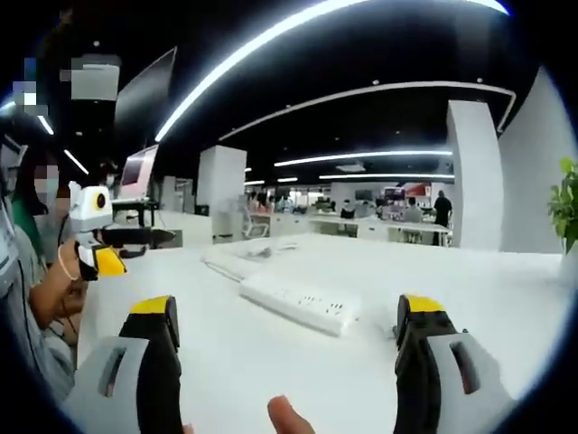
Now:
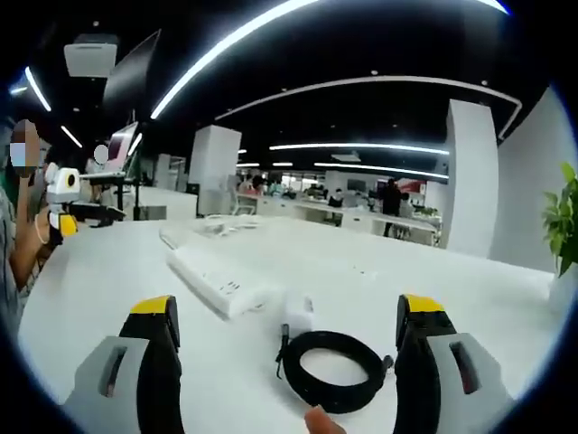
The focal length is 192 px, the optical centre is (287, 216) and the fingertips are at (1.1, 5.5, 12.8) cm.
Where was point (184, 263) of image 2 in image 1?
[255, 290]
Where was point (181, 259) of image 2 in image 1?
[249, 287]
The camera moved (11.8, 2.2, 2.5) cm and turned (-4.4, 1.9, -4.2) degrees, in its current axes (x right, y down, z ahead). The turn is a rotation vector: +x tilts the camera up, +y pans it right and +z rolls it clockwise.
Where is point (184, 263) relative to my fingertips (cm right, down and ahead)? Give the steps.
In image 1: (255, 290)
Lens distortion: too large to triangulate
Depth ≈ 27.9 cm
Right of the camera ≈ -17.1 cm
Down from the camera ≈ 7.8 cm
Offset = (right, down, depth) − fingertips = (-17.1, 7.8, 27.9) − (1.1, 5.5, 12.8) = (-18.2, 2.3, 15.1) cm
Would the fingertips close on that exact spot? no
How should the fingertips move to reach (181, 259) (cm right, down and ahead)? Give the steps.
In image 1: (249, 287)
Lens distortion: too large to triangulate
Depth ≈ 28.7 cm
Right of the camera ≈ -18.3 cm
Down from the camera ≈ 7.5 cm
Offset = (right, down, depth) − fingertips = (-18.3, 7.5, 28.7) − (1.1, 5.5, 12.8) = (-19.4, 2.0, 15.9) cm
Would the fingertips close on that exact spot? no
